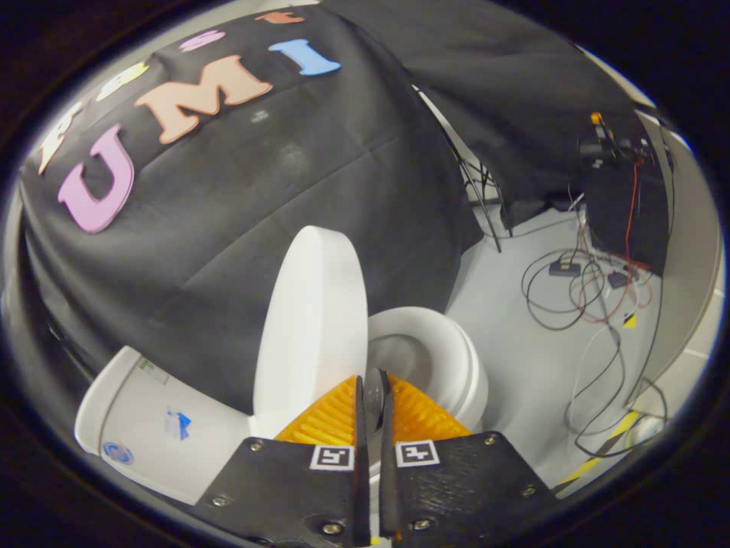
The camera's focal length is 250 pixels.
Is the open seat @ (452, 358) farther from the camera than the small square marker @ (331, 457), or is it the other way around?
open seat
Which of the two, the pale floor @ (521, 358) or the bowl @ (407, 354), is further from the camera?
pale floor
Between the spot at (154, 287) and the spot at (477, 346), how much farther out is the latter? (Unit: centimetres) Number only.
18.5
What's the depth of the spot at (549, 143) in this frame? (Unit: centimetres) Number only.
70.2
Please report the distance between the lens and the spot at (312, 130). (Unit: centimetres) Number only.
61.7
